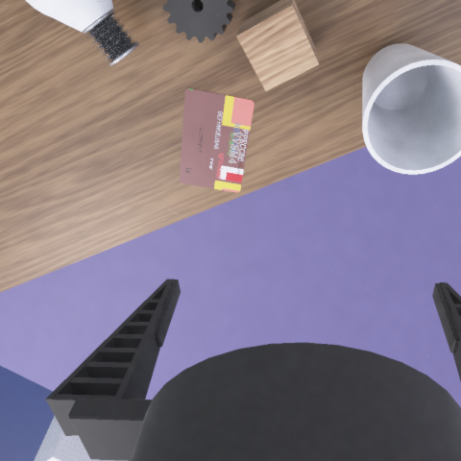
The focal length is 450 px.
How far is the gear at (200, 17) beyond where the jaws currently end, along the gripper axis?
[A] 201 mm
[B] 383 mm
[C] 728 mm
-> A
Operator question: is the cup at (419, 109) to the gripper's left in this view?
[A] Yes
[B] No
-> B
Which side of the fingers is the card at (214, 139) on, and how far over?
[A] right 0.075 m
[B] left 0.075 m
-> B
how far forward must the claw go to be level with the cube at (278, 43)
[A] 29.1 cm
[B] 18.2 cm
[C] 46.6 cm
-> B
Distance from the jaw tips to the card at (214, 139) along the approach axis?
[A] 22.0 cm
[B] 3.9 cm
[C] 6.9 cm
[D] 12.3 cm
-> A
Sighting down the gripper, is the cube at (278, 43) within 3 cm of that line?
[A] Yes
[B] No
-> B
